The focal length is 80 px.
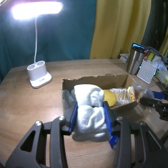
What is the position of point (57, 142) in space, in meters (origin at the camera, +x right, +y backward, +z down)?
(-0.022, -0.046, 0.044)

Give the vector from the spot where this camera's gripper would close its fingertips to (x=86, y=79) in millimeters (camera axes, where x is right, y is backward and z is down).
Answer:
(-1, -131, -50)

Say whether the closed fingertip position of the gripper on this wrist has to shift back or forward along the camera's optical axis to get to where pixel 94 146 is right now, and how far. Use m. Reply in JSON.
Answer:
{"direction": "forward", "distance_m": 0.030}

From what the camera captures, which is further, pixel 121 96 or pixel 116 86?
pixel 116 86

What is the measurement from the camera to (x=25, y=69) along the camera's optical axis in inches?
15.89

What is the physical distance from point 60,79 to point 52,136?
32.3 cm

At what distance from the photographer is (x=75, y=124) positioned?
8.8cm

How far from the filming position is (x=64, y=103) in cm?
18.5

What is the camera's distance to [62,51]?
0.449m

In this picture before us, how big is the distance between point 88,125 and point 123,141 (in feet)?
0.165

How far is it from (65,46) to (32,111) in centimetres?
38.7

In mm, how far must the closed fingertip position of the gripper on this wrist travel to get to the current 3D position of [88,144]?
129

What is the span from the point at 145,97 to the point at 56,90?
29.8cm

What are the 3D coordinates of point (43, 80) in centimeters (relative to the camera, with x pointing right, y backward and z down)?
(-18.0, -32.1, -1.4)

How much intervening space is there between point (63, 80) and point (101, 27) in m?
0.379

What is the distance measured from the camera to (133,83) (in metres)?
0.162

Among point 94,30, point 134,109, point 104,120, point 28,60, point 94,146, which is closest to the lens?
point 104,120

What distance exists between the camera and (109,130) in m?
0.069

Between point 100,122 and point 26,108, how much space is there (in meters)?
0.268

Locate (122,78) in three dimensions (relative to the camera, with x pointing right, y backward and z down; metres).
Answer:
(0.157, -0.297, -0.021)

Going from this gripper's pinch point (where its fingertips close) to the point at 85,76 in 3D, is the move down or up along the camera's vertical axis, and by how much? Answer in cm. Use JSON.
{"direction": "up", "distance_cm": 5.7}

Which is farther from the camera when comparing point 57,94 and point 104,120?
point 57,94

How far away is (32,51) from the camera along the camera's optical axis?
0.389 meters

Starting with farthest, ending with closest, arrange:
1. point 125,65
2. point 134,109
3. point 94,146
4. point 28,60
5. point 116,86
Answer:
1. point 125,65
2. point 28,60
3. point 116,86
4. point 134,109
5. point 94,146

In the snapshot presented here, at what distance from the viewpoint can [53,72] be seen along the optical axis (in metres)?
0.398

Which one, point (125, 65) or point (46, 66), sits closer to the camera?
point (46, 66)

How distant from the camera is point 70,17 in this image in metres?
0.307
